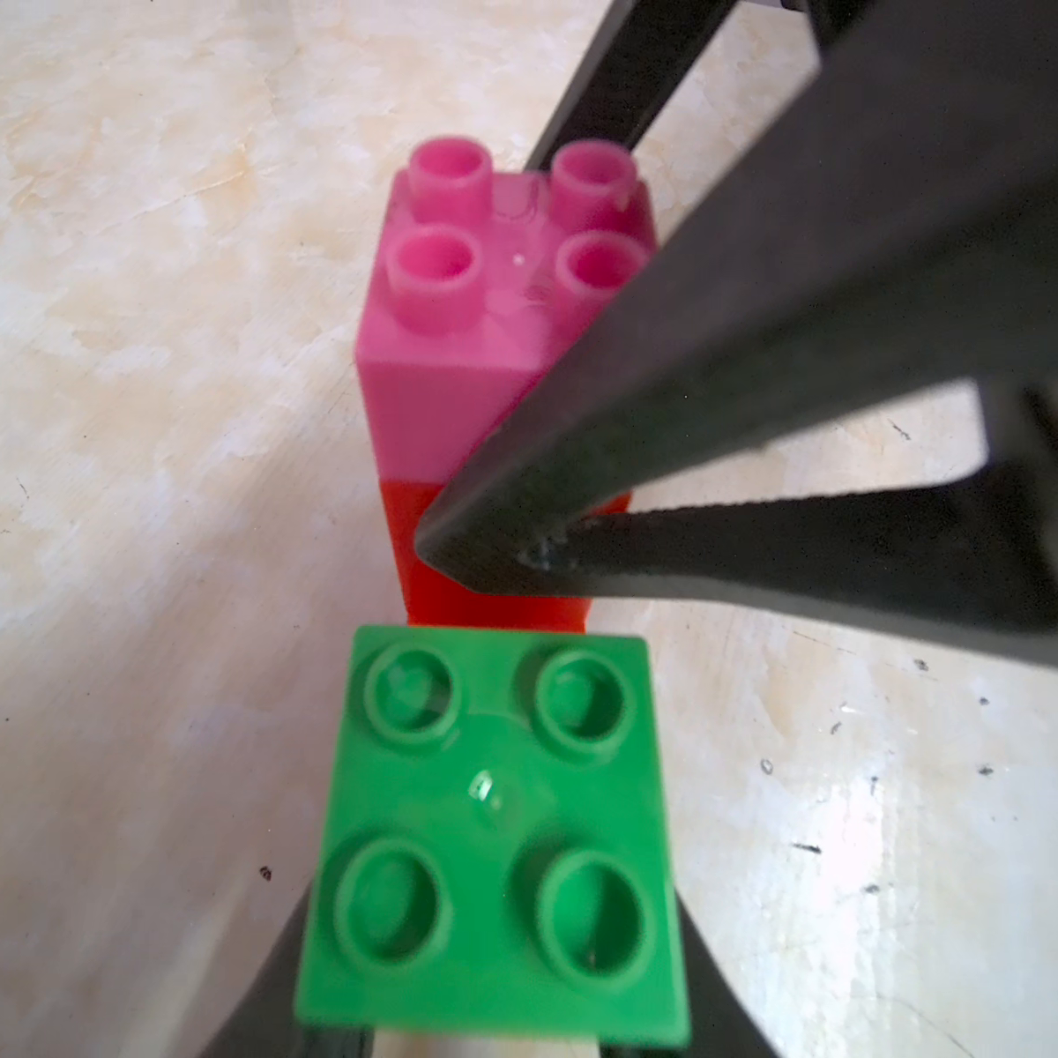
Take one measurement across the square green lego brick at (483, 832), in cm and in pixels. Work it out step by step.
Real size ≈ 3.2 cm
Endpoints: (325, 823), (666, 843)
Apparent size = √((666 - 325)² + (843 - 823)²) = 342 px
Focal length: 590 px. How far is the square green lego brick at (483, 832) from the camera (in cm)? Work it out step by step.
Depth = focal length · real size / apparent size = 590 · 3.2 / 342 = 5.5 cm
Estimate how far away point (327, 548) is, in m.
0.177
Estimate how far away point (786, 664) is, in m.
0.162
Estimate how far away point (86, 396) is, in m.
0.206
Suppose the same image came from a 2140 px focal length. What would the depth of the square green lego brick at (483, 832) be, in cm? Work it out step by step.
Depth = focal length · real size / apparent size = 2140 · 3.2 / 342 = 20.0 cm
